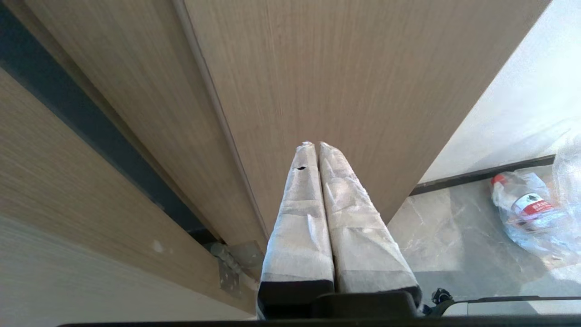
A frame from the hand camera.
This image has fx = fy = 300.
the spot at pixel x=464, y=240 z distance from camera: 72 cm
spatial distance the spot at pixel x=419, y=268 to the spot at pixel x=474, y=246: 15 cm
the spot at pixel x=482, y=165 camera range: 78 cm
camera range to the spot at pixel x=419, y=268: 69 cm
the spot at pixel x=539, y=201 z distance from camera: 68 cm
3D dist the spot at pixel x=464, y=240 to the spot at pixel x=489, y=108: 34 cm
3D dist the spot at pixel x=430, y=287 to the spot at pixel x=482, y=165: 36 cm
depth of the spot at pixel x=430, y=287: 67 cm
